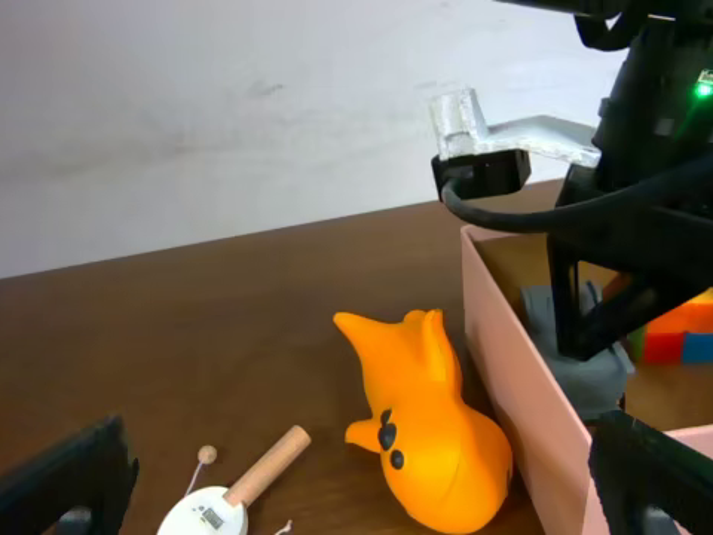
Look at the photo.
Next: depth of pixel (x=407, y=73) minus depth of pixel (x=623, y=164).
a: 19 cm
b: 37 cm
b
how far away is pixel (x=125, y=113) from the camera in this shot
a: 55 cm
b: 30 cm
a
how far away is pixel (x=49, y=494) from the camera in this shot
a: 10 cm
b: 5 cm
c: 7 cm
c
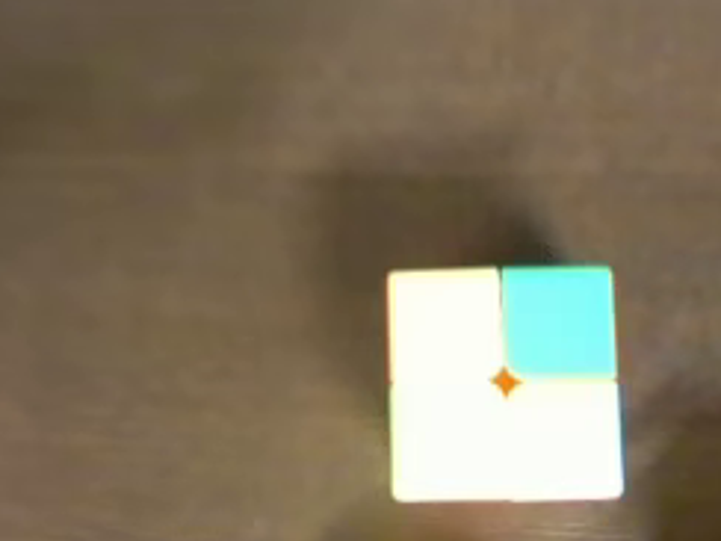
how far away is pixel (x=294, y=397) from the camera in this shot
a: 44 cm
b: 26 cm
b
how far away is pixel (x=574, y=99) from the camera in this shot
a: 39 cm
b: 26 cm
b
